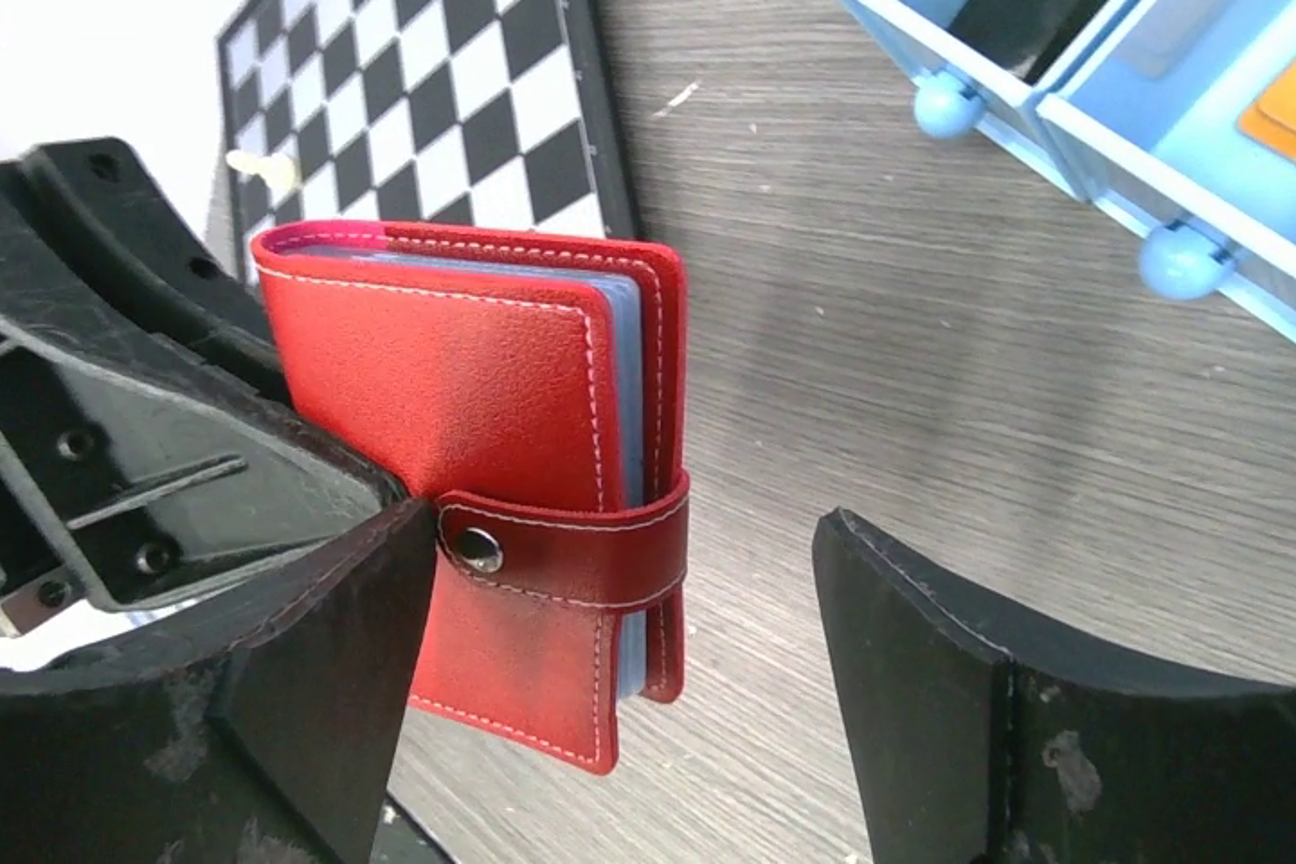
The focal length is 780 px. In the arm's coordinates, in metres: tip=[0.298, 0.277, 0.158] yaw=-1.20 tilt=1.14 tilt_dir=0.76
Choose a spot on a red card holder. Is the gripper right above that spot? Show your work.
Red card holder: pixel (445, 364)
Where the gripper would land: (621, 522)
Gap right in the image ≈ -0.007 m
Gap up in the image ≈ 0.025 m
Image right, in the arm's axes = (cos(yaw), sin(yaw)) = (cos(-1.20), sin(-1.20)) = (0.362, -0.932)
Image up, in the arm's axes = (-sin(yaw), cos(yaw)) = (0.932, 0.362)
Move = gap right * image right + gap up * image up = -0.007 * (0.362, -0.932) + 0.025 * (0.932, 0.362) = (0.021, 0.016) m
New position = tip + move = (0.298, 0.277) + (0.021, 0.016) = (0.319, 0.293) m
Length of the move = sqrt(0.021^2 + 0.016^2) = 0.026 m
Lined up (within 0.02 m)? 0.026 >= 0.02, so no
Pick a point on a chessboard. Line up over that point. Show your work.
Chessboard: pixel (434, 108)
Where the gripper would land: (621, 522)
Gap right in the image ≈ -0.211 m
Gap up in the image ≈ 0.202 m
Image right, in the arm's axes = (cos(yaw), sin(yaw)) = (cos(-1.20), sin(-1.20)) = (0.362, -0.932)
Image up, in the arm's axes = (-sin(yaw), cos(yaw)) = (0.932, 0.362)
Move = gap right * image right + gap up * image up = -0.211 * (0.362, -0.932) + 0.202 * (0.932, 0.362) = (0.112, 0.270) m
New position = tip + move = (0.298, 0.277) + (0.112, 0.270) = (0.410, 0.547) m
Length of the move = sqrt(0.112^2 + 0.270^2) = 0.292 m
Lined up to begin with (within 0.02 m)? 0.292 >= 0.02, so no
